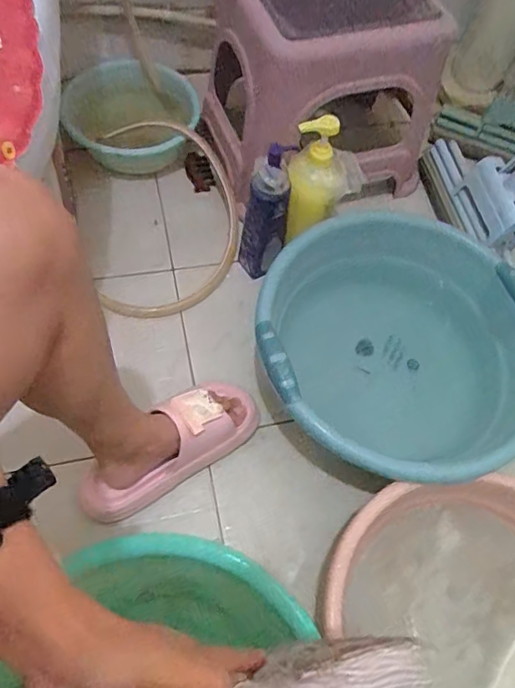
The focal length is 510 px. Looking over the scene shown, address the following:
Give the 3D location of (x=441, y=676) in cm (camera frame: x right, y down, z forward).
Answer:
(19.8, 35.9, 55.6)

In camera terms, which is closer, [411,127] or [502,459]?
[502,459]

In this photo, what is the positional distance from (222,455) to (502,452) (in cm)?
34.4

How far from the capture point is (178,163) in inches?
33.68

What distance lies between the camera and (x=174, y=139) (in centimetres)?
82.4

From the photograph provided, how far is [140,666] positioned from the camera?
0.804 feet

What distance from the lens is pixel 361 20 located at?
64.6 cm

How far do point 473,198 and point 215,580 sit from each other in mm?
659

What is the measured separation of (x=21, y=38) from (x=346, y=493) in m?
0.641

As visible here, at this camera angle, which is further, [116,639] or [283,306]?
[283,306]

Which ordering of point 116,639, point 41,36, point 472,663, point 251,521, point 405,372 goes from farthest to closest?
1. point 405,372
2. point 251,521
3. point 472,663
4. point 41,36
5. point 116,639

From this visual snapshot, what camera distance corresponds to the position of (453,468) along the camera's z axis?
0.578 metres

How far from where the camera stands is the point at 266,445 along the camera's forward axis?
71.5 cm

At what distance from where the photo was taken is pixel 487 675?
1.822 feet

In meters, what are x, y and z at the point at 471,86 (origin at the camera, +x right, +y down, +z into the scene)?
(0.399, -0.480, 0.961)

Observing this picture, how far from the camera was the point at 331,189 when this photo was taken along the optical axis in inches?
28.15

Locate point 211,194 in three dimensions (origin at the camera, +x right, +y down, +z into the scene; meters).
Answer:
(-0.078, -0.250, 0.862)

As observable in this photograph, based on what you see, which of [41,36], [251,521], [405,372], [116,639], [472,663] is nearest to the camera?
[116,639]

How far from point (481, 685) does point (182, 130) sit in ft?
2.741

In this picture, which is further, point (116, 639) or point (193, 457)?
point (193, 457)

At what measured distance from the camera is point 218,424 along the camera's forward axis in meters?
0.660

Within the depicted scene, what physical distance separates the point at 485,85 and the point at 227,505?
87.7 centimetres

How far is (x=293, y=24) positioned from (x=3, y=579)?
2.191 feet
